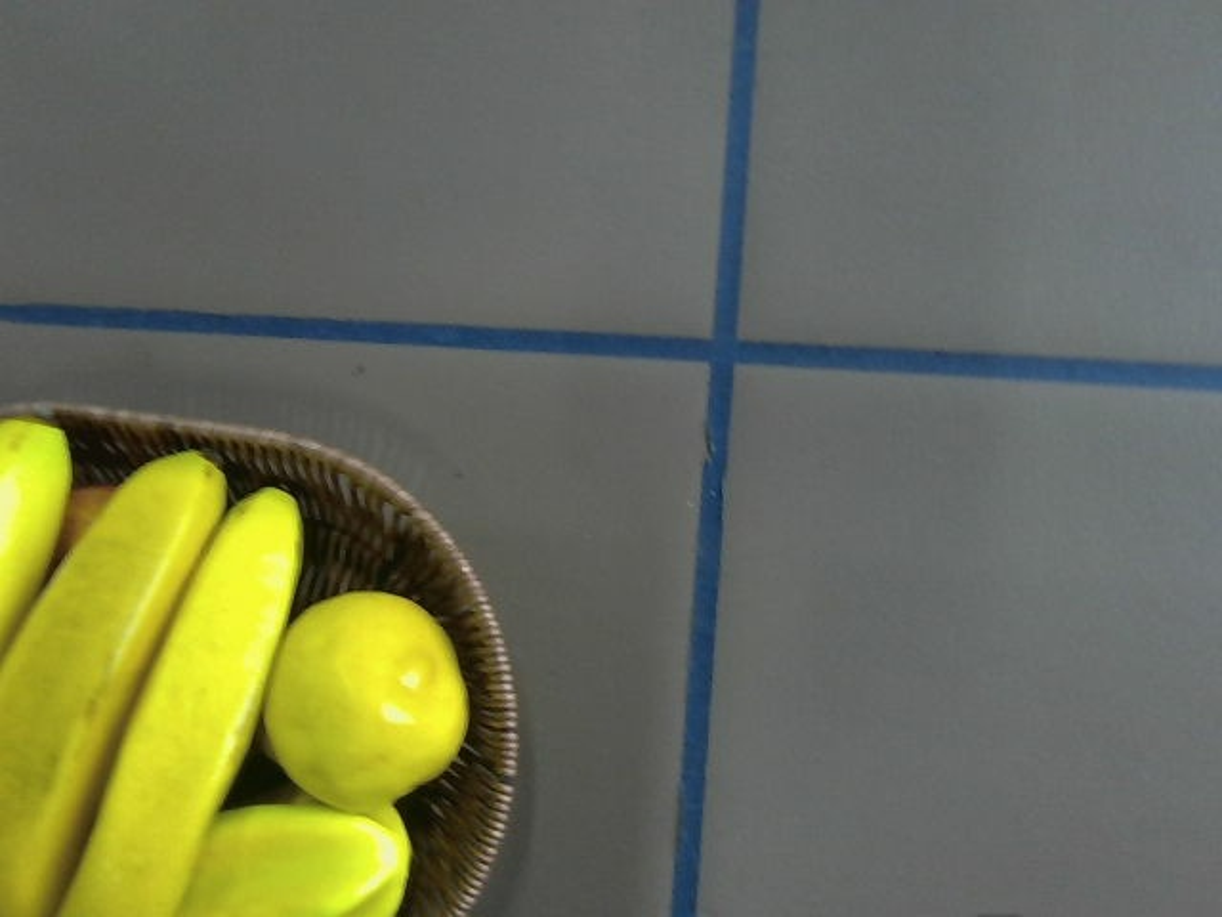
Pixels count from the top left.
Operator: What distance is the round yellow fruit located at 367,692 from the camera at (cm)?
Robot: ~30.1 centimeters
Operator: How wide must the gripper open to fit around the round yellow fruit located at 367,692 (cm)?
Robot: ~6.9 centimeters
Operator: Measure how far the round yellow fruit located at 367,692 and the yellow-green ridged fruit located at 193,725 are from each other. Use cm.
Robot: ~5.7 centimeters
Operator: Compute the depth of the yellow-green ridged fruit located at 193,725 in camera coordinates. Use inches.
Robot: ~11.5 inches
